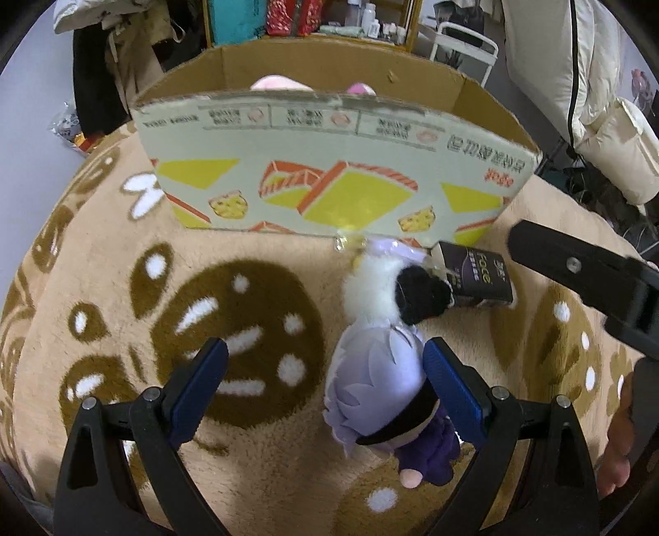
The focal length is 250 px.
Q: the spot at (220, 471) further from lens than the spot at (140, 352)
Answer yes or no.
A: no
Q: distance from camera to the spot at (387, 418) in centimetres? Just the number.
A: 9.3
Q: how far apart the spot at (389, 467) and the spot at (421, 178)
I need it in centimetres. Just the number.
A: 17.4
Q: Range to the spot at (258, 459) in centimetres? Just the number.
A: 11.5
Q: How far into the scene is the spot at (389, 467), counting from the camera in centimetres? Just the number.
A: 11.8
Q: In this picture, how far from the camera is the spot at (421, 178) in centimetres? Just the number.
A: 12.8
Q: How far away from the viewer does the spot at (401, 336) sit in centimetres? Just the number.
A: 12.1
